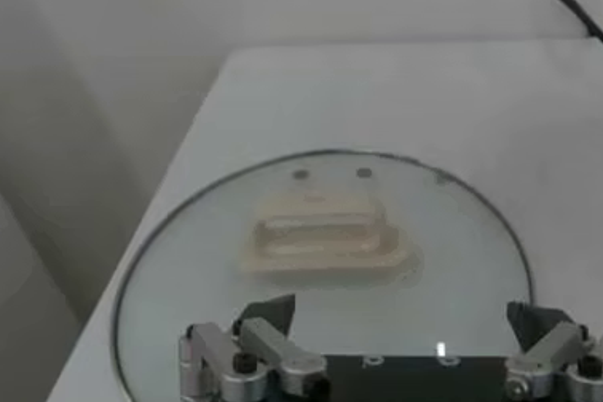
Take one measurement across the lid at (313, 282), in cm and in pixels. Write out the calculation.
Actual span ≈ 27.9 cm
Opposite edges: (112, 348), (503, 220)
Span in the image = √((503 - 112)² + (348 - 220)²) = 411 px
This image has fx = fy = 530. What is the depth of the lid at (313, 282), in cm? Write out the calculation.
Distance from the camera = focal length × actual span / span in the image = 530 × 27.9 / 411 = 36.0 cm
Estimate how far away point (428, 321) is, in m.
0.330
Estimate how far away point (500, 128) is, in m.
0.496
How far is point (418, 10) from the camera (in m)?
0.619
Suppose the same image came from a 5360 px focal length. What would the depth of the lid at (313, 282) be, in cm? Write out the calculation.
Distance from the camera = focal length × actual span / span in the image = 5360 × 27.9 / 411 = 363.9 cm
